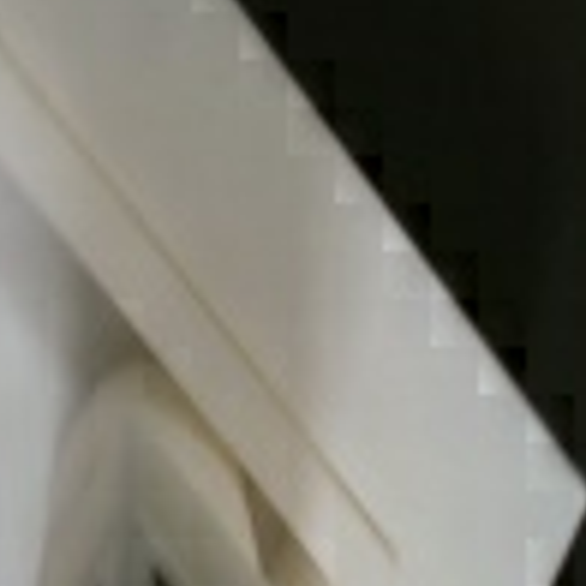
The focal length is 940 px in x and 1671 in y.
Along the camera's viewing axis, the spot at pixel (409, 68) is 155 mm out.
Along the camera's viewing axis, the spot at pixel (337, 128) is 154 mm out.
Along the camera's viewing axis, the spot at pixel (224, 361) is 126 mm out.
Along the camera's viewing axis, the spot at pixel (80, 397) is 148 mm out.
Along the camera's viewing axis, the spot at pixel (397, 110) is 156 mm out.
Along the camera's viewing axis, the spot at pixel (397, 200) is 157 mm out.
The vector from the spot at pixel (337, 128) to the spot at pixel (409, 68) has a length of 13 mm.
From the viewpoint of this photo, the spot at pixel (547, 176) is 161 mm away.
